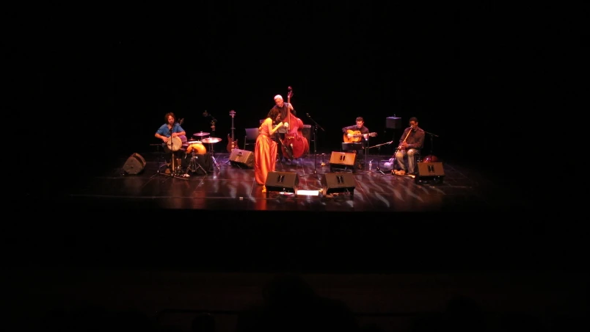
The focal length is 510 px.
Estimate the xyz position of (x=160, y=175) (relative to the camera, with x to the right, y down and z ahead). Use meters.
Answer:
(-2.34, 0.16, 8.83)

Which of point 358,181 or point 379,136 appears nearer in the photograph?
point 358,181

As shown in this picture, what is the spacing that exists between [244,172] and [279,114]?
5.32ft

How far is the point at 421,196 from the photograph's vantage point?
7.49 metres

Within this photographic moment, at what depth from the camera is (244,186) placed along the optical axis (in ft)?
26.4

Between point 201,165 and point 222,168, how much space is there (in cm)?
64

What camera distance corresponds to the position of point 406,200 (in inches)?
284

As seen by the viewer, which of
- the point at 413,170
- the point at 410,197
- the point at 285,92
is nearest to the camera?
the point at 410,197

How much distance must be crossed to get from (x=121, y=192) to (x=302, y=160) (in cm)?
393

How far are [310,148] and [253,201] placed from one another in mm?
4537

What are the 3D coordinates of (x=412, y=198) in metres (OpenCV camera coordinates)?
(1.69, 0.47, 7.35)

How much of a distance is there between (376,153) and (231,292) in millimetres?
6638

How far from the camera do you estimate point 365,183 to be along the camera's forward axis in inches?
330

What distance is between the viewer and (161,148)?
37.4 ft

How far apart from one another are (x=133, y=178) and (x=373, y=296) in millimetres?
4996

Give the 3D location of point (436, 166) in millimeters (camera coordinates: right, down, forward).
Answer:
(2314, 6, 8299)

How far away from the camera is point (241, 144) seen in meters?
11.2

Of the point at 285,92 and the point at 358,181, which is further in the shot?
the point at 285,92

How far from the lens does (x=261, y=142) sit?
7725 mm

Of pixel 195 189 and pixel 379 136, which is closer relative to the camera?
pixel 195 189

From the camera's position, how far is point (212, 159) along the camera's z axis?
9210 millimetres

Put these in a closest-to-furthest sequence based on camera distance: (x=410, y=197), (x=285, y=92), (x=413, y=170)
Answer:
(x=410, y=197), (x=413, y=170), (x=285, y=92)

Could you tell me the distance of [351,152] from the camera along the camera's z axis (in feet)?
30.9
